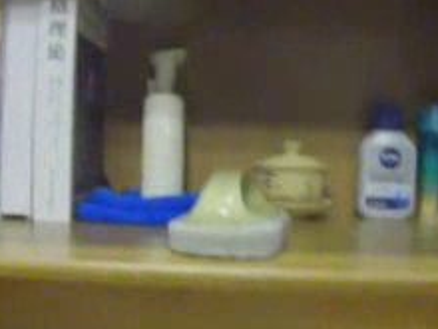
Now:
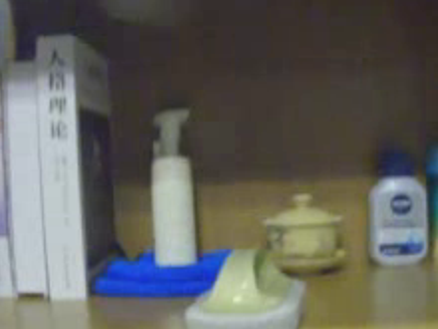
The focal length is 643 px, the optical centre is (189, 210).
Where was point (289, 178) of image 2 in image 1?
[280, 127]
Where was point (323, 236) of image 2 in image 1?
[310, 181]
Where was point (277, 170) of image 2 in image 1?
[268, 121]
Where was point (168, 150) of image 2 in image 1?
[162, 88]
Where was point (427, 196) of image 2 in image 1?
[416, 153]
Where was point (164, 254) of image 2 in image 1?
[150, 187]
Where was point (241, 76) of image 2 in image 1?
[241, 24]
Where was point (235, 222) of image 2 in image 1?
[224, 163]
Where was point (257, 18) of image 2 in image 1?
out of view
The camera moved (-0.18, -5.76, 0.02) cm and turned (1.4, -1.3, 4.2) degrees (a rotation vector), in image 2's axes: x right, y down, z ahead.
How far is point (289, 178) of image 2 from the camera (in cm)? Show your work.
Match in image 1: (280, 127)
Lens distortion: too large to triangulate
Depth by eye ≈ 70.5 cm
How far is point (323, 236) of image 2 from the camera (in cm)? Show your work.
Match in image 1: (310, 181)
Lens distortion: too large to triangulate
Depth by eye ≈ 62.7 cm
